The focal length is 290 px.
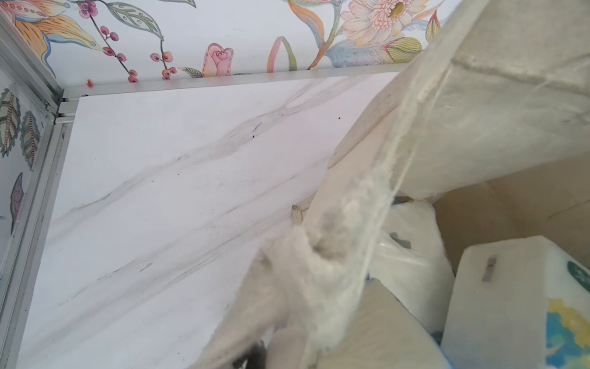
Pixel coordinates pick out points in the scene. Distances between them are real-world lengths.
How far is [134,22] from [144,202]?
0.24 meters

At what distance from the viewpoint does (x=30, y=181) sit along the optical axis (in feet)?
1.35

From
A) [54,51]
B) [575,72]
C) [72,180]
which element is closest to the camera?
[575,72]

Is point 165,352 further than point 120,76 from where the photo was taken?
No

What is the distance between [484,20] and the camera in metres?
0.09

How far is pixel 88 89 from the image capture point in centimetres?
45.5

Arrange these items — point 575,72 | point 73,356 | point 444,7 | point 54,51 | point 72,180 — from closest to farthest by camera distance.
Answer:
point 575,72 < point 73,356 < point 72,180 < point 54,51 < point 444,7

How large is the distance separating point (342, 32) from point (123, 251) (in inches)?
16.78

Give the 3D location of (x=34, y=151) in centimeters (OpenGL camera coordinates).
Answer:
(-41.0, 4.9, -42.9)

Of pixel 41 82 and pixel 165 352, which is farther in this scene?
pixel 41 82

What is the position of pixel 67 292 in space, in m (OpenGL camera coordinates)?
(-0.255, -0.113, -0.304)

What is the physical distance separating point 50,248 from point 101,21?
0.952 ft

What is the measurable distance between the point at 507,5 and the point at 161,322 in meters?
0.35

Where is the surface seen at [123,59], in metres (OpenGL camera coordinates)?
(-0.267, 0.181, -0.439)

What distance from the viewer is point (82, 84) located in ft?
1.51

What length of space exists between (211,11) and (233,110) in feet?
0.42

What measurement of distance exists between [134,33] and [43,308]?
0.35 m

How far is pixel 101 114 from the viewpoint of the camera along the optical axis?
1.373ft

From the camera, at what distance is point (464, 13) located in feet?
0.27

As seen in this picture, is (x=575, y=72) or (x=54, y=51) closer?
(x=575, y=72)

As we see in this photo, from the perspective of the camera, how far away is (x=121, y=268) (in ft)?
1.05

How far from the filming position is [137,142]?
0.40 metres

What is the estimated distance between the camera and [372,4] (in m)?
0.45
